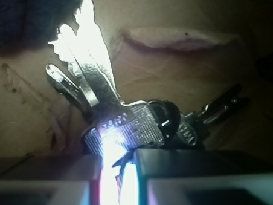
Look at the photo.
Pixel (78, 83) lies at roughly 0.06 meters from the camera.
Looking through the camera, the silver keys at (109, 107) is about 0.07 meters away.
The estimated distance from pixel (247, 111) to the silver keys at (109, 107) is 0.05 meters.
